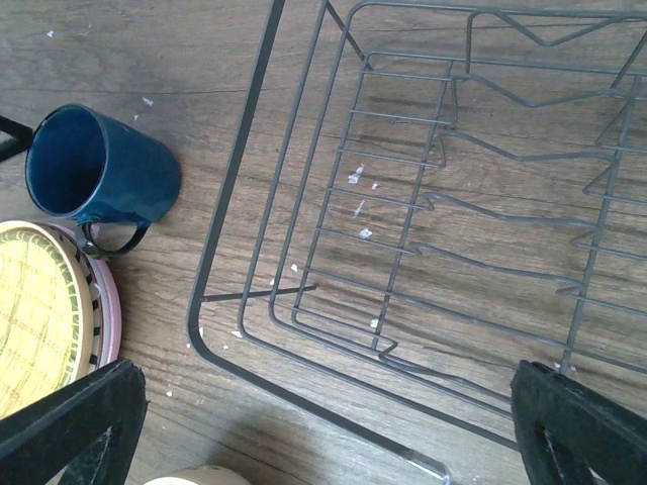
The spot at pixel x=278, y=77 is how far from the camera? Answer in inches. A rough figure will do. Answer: ~13 in.
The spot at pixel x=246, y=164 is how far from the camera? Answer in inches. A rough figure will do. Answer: ~13 in.
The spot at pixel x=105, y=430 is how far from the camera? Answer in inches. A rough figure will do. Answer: ~3 in.
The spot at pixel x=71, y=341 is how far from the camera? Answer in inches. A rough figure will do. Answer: ~13 in.
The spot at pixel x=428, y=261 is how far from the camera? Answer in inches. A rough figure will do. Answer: ~11 in.
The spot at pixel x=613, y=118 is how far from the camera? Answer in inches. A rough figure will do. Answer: ~10 in.
